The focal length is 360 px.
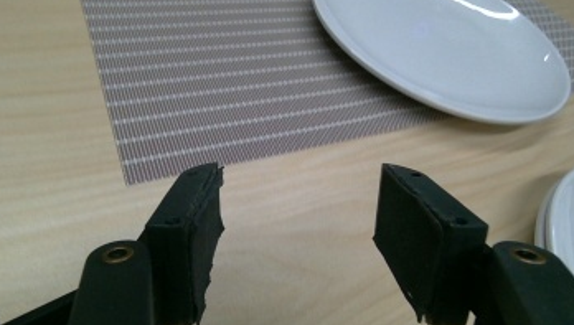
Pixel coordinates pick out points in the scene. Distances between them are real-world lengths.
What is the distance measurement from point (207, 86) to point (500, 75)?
9.24 inches

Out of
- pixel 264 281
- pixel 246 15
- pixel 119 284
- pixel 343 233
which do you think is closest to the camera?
pixel 119 284

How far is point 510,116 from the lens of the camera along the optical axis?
0.23 metres

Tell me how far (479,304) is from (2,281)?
15.3 centimetres

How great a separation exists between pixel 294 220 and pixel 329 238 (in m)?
0.02

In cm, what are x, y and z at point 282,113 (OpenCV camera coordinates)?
(-0.3, -2.9, 21.0)

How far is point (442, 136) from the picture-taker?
233 millimetres

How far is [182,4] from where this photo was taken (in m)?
0.25

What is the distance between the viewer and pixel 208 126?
0.19 metres

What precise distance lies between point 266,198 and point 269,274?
1.48 inches

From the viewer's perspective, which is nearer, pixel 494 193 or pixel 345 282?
pixel 345 282

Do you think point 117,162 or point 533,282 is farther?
point 117,162

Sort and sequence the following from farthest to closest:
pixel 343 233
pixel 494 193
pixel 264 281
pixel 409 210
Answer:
pixel 494 193 > pixel 343 233 > pixel 264 281 > pixel 409 210

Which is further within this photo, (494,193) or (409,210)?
(494,193)

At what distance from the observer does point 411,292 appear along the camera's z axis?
87 millimetres

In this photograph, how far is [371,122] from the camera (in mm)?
223

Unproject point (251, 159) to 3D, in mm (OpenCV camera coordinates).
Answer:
(-18, -2, 185)

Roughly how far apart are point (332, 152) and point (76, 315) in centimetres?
16.2

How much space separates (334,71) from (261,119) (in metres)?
0.07

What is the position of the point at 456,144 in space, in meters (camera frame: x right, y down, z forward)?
(0.106, -0.011, 0.231)

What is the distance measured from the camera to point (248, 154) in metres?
0.19

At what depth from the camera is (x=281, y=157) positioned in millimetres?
190

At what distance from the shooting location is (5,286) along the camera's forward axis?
0.12 meters
